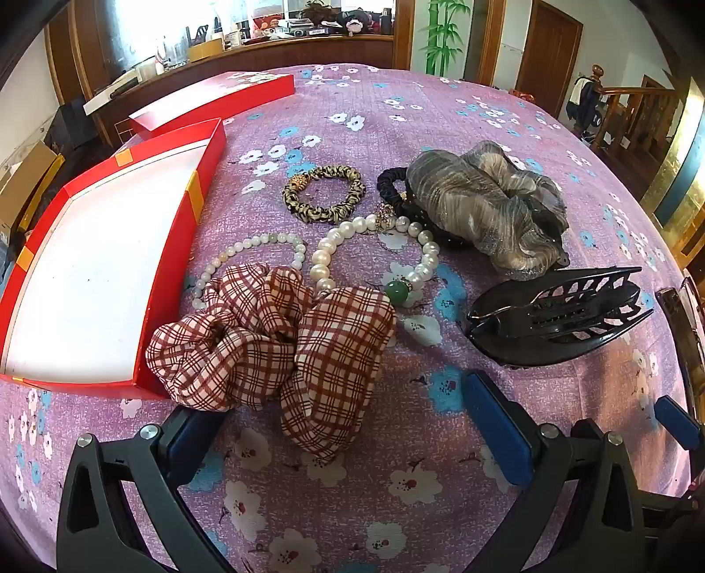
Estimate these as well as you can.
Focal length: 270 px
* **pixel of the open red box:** (194, 194)
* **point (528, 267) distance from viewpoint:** 9.9 cm.
